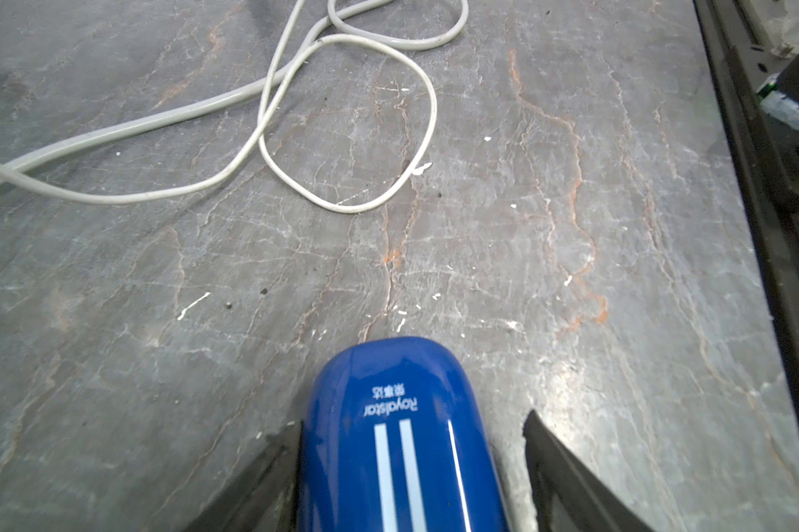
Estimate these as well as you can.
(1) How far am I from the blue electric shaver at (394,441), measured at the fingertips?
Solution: About 0.8 inches straight-line.
